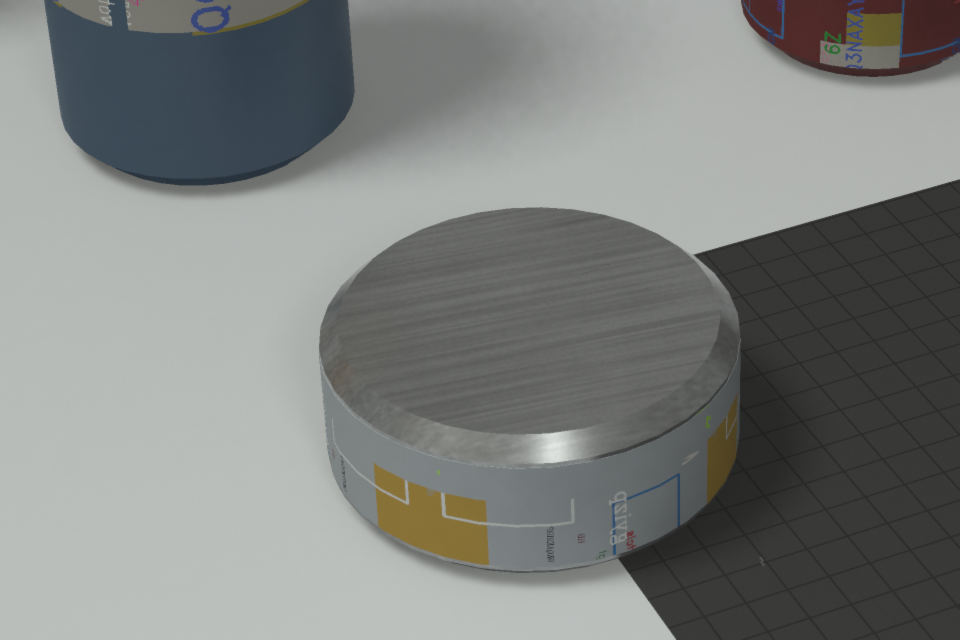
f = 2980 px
### Determine whether the can at (531, 389) is located at a distance greater than 1.3 meters from the camera.
nope

### How far back is the spot at (576, 124) relative to the spot at (559, 224), as seen by the camera, in meters?
~0.096 meters

### So how far away from us is the spot at (506, 184) in this picture, in meters?
~0.701 meters

### Is it the spot at (349, 99) or the spot at (206, 494) that's closer to the camera?
the spot at (206, 494)

### Say the depth of the spot at (473, 403). I need it in meters.
~0.576 meters

### In this photo, does the spot at (610, 238) lie less than 0.49 meters from the point the shot was taken from?
nope

### Roughly how far is the can at (531, 389) from the spot at (473, 403) in the actual scene, in meters?
~0.012 meters

